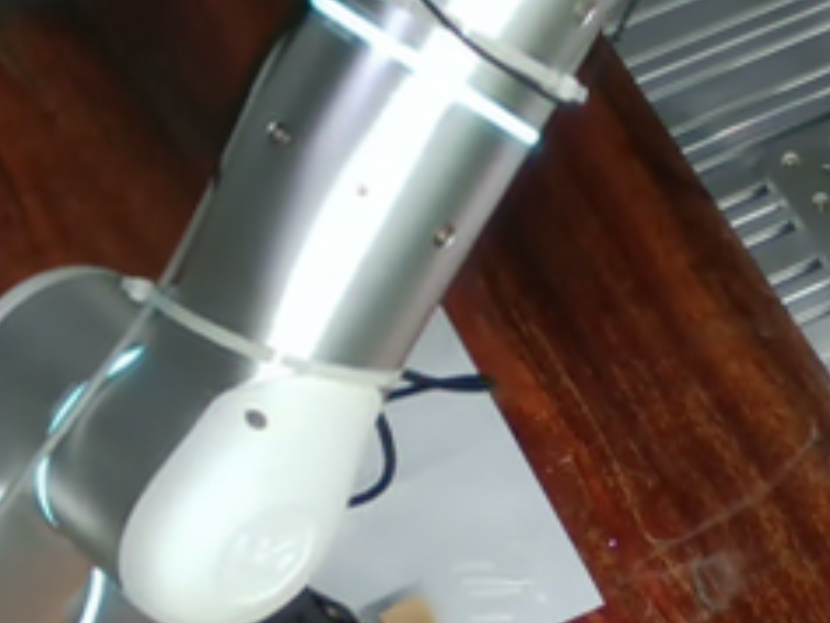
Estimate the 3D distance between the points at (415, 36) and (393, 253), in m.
0.079
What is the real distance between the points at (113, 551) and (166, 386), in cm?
6.7
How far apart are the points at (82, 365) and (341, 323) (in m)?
0.116
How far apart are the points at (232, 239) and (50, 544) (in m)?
0.162
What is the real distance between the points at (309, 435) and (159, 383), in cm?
6.1
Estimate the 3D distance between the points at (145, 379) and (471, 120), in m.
0.161
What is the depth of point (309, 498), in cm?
63.6
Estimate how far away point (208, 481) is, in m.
0.604
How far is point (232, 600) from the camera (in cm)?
63.5
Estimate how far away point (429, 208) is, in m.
0.605
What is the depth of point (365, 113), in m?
0.589
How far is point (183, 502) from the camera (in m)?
0.604
